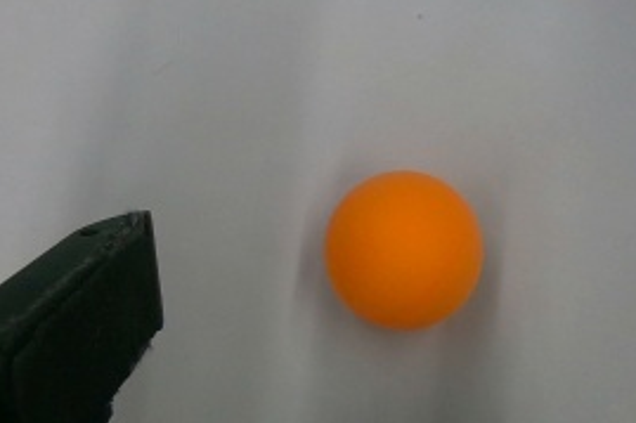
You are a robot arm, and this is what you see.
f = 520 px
Input: Ignore everything else; how wide is the ball?
A: 2.7 cm
B: 3.8 cm
Output: B
Input: Could you estimate how far the ball is from the camera?
A: 11.6 cm
B: 25.4 cm
Output: A
